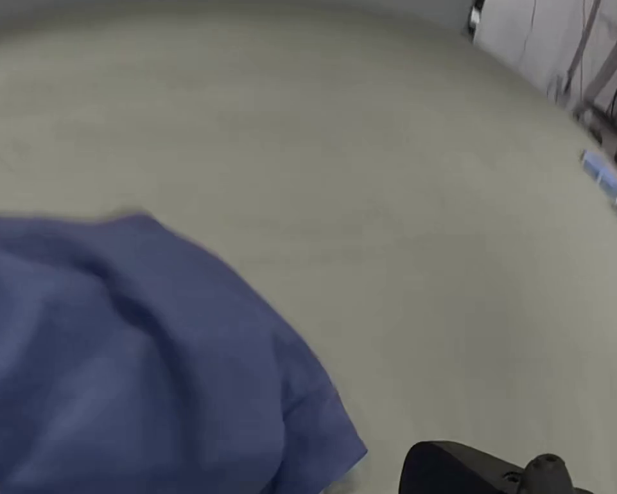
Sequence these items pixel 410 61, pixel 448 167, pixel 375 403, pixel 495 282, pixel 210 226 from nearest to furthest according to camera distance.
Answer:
pixel 375 403
pixel 210 226
pixel 495 282
pixel 448 167
pixel 410 61

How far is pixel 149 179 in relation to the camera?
19.6cm

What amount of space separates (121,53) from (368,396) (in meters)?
0.387

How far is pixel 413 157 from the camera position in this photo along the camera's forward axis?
28.1 cm

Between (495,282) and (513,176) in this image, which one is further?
(513,176)

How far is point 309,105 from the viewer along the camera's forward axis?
0.297 meters

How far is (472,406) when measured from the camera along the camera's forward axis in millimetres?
156

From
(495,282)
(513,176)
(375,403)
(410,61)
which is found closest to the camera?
(375,403)

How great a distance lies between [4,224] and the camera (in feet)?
0.471

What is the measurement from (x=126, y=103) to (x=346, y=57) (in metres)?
0.277

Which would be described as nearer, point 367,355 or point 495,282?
point 367,355

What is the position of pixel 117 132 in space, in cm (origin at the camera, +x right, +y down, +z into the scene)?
(-12.6, -8.2, 22.0)

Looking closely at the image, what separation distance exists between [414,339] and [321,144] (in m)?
0.150

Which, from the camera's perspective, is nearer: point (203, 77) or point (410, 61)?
point (203, 77)

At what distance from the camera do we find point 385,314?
176 mm

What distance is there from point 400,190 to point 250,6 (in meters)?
0.502

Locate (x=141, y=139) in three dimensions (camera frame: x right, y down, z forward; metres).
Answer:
(-0.107, -0.074, 0.220)

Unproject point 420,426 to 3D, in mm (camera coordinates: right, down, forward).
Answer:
(52, 74, 143)

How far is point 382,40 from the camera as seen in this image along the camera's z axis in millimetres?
528

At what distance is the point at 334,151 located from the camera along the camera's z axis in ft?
0.842

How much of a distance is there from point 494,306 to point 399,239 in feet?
0.228

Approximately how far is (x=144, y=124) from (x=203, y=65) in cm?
12.5

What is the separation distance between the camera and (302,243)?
0.192 metres
